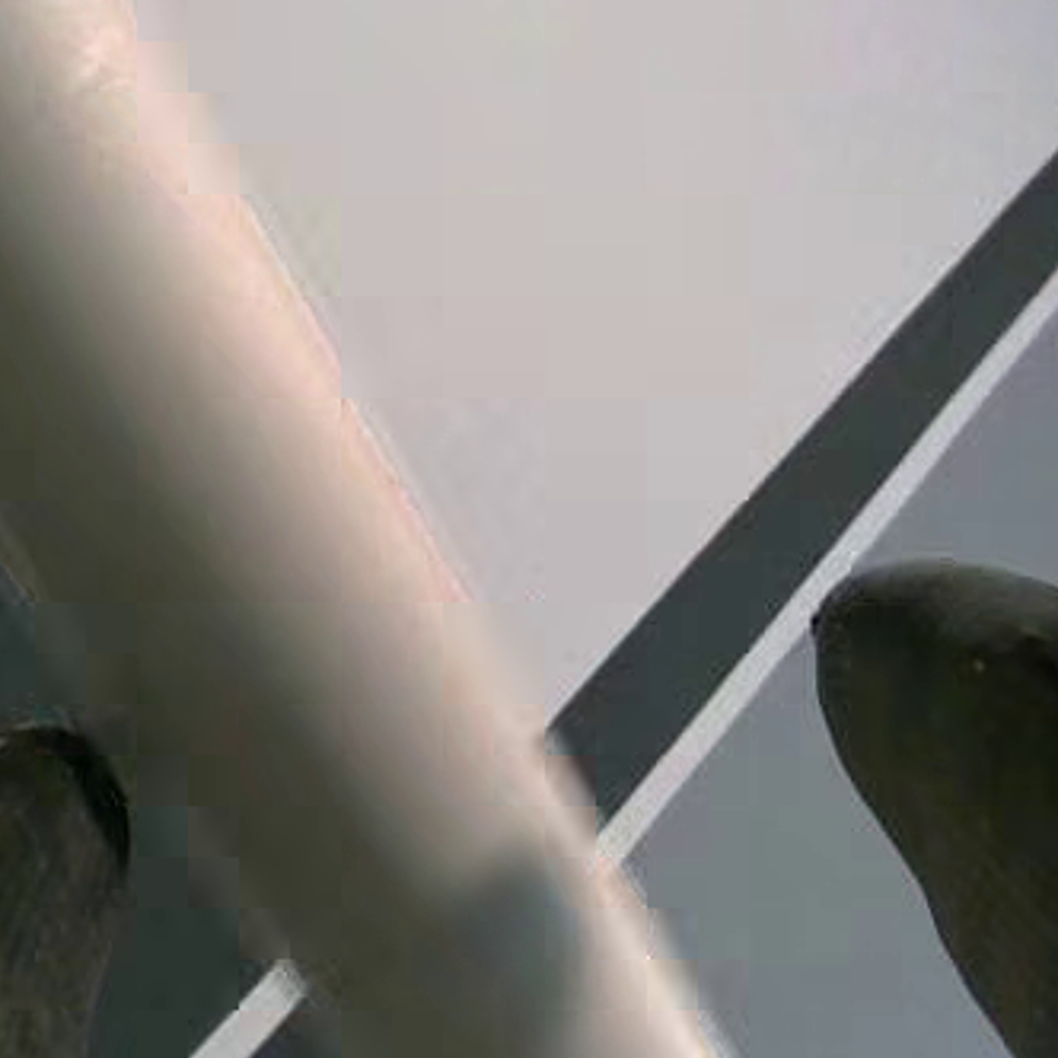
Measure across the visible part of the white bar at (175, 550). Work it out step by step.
Physical size: about 2.5 cm
Edge pixels: (48, 634), (360, 430)
Size in pixels = sqrt((360 - 48)^2 + (634 - 430)^2) = 373 px
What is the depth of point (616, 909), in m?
0.098
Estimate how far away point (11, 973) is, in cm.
7.5
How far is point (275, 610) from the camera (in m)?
0.085
